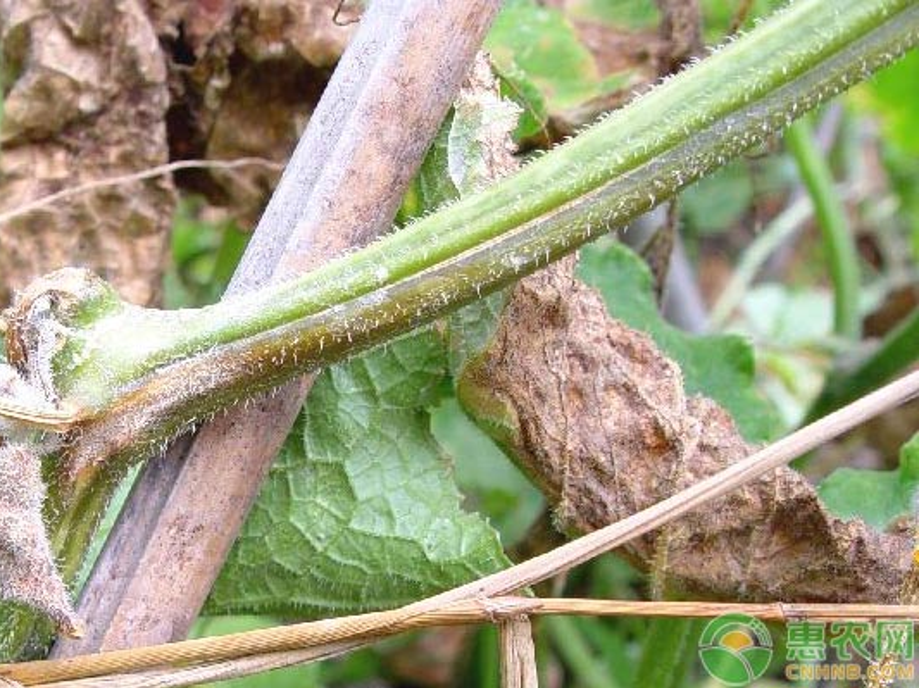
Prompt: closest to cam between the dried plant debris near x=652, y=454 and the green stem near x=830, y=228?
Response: dried plant debris

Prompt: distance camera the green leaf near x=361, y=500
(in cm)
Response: 21.1

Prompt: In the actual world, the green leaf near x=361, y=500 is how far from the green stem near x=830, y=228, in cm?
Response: 13.0

